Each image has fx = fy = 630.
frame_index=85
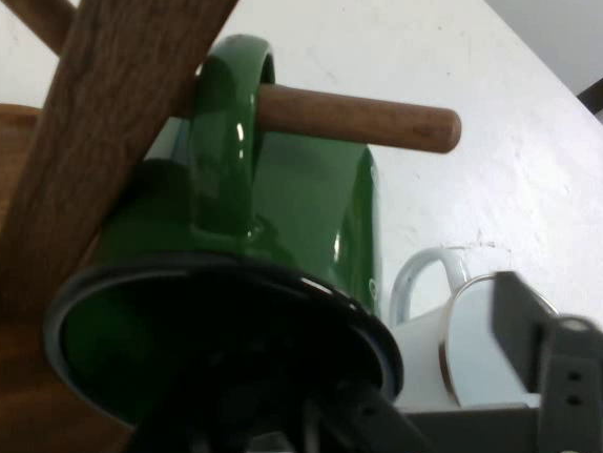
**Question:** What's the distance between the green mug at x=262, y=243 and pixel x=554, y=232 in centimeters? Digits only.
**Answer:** 35.0

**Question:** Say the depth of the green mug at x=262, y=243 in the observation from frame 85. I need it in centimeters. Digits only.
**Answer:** 14.5

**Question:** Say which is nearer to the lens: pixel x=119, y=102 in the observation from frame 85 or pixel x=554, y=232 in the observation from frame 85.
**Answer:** pixel x=119, y=102 in the observation from frame 85

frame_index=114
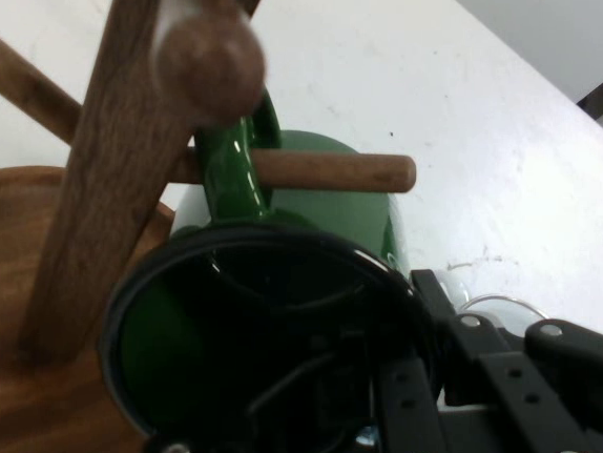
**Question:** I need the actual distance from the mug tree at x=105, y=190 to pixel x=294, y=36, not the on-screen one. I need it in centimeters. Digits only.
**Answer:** 29.6

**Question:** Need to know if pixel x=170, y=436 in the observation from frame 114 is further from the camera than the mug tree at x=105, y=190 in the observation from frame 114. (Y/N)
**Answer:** N

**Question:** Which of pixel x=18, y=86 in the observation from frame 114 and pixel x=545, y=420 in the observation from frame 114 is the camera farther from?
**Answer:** pixel x=18, y=86 in the observation from frame 114

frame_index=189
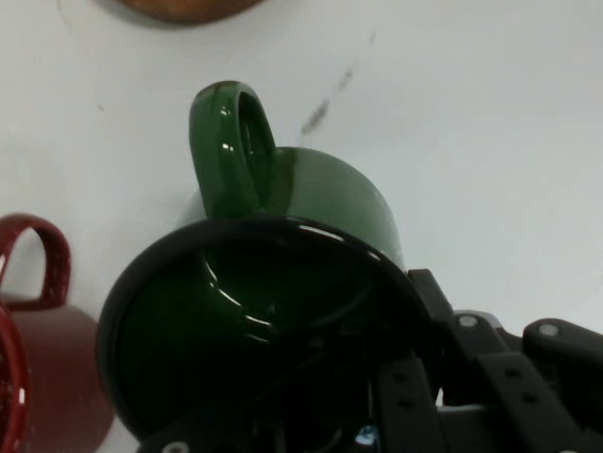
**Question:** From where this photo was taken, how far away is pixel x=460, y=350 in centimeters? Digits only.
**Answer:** 13.6

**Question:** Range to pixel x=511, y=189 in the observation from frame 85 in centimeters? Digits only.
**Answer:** 43.7

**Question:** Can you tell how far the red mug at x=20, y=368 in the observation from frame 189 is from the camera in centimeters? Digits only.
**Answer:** 21.7

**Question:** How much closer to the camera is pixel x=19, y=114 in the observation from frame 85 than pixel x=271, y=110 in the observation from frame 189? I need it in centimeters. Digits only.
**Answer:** 6.9

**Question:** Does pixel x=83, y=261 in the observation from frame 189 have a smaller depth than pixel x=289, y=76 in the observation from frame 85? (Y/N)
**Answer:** Y

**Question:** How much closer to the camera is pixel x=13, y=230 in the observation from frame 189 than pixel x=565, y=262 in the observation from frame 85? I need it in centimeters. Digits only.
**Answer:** 18.3

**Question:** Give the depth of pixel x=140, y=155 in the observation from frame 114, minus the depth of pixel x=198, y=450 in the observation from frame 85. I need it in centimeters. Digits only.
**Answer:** 3.1

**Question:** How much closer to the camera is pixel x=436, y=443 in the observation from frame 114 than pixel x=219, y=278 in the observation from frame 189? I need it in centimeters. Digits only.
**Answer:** 11.0

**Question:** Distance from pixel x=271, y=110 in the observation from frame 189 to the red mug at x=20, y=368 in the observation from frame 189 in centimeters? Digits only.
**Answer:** 16.3

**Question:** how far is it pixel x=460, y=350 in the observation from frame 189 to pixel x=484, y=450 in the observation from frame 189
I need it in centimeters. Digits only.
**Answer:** 3.4

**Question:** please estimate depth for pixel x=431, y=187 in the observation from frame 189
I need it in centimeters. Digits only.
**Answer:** 29.4

